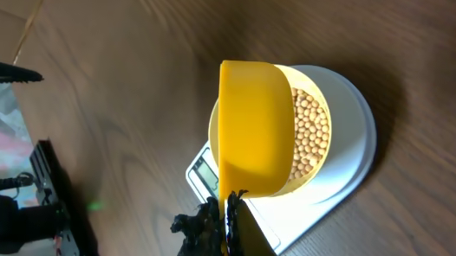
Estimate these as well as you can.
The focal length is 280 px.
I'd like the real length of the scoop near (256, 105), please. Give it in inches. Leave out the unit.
2.4
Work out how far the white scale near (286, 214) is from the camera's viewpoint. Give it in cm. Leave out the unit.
28.8
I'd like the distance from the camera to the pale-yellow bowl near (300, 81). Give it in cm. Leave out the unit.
24.9
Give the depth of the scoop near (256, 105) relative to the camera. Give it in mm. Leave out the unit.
116
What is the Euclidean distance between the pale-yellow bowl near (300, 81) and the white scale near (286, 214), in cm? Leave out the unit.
13.6
